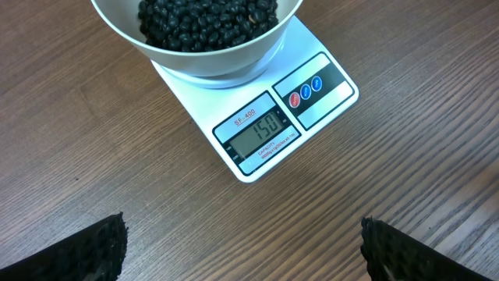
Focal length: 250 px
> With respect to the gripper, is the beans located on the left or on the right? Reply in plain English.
Left for the beans.
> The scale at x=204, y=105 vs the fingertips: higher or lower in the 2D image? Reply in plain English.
In the 2D image, the scale at x=204, y=105 appears higher than the fingertips.
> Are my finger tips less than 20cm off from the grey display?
Yep
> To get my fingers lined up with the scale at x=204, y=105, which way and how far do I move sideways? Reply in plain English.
For the scale: 4.3cm left.
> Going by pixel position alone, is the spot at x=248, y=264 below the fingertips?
Yep.
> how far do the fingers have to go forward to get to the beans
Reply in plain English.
17.0cm.
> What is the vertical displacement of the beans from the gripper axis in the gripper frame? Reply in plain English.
Nudge it 7.1cm up.
